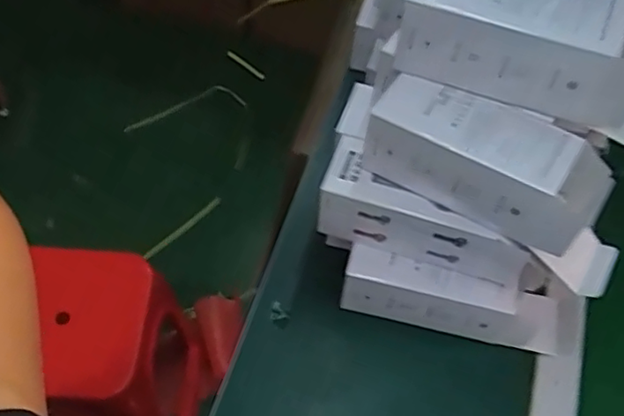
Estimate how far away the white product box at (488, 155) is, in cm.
53.9
